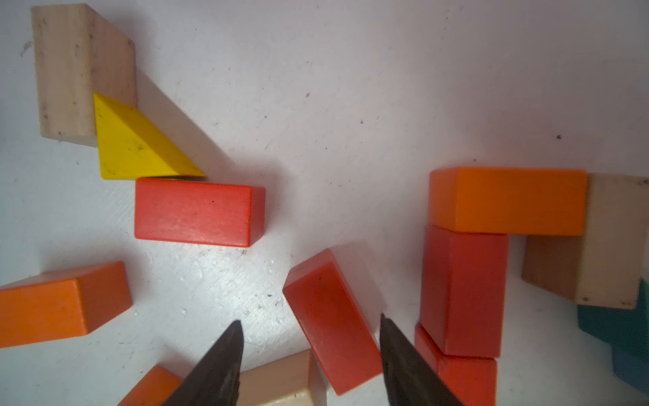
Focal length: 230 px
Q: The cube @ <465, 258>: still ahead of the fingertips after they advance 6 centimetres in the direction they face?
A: nope
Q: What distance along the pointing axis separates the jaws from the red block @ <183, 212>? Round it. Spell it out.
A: four centimetres
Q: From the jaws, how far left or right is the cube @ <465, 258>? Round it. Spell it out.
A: right: seven centimetres
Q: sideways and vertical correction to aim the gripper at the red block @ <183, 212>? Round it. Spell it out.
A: left: seven centimetres; up: three centimetres
